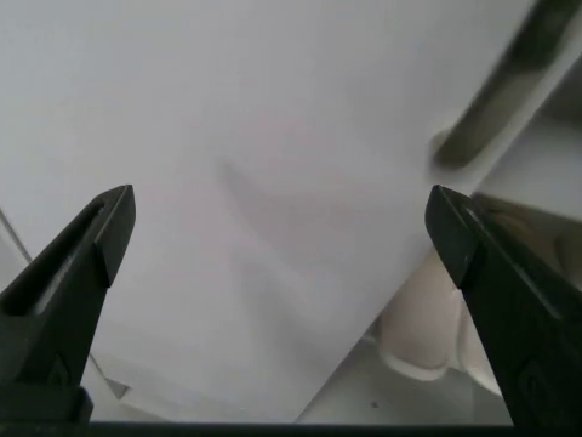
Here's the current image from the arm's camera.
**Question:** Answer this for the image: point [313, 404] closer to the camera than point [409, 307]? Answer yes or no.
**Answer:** no

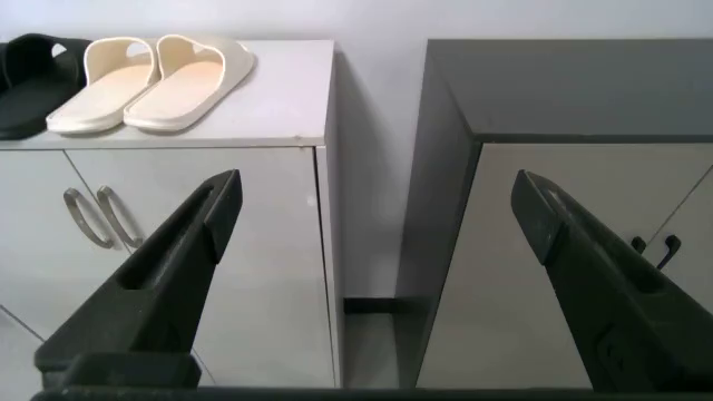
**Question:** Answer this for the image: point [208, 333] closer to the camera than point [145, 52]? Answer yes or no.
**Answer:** no

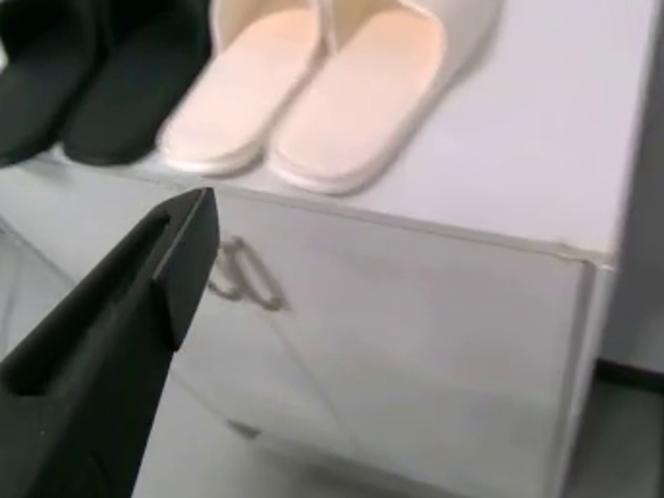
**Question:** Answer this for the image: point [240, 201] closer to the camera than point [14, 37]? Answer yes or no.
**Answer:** yes

